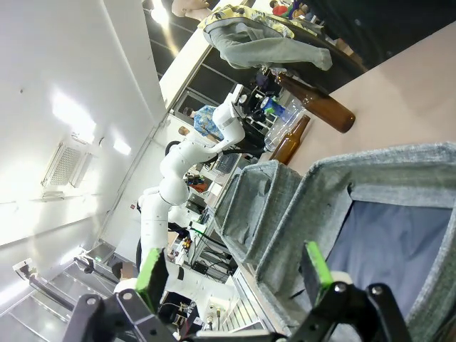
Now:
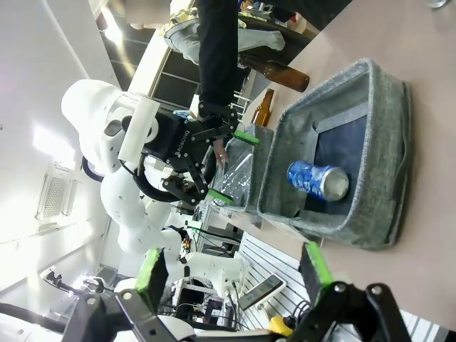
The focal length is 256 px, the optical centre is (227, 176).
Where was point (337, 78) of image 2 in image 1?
[403, 152]
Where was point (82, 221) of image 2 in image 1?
[89, 195]
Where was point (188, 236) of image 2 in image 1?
[190, 237]
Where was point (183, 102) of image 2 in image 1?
[216, 97]
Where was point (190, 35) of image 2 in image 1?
[232, 34]
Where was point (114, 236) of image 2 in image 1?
[119, 214]
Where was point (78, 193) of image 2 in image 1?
[90, 167]
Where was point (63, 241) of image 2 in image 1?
[66, 211]
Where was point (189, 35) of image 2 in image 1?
[230, 33]
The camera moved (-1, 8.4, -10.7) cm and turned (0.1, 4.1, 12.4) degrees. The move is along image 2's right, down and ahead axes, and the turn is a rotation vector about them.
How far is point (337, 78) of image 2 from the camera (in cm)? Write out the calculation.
In image 1: (403, 152)
Lens distortion: too large to triangulate
Depth ≈ 32.8 cm
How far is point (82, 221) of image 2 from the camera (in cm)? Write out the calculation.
In image 1: (89, 195)
Lens distortion: too large to triangulate
Depth ≈ 402.6 cm
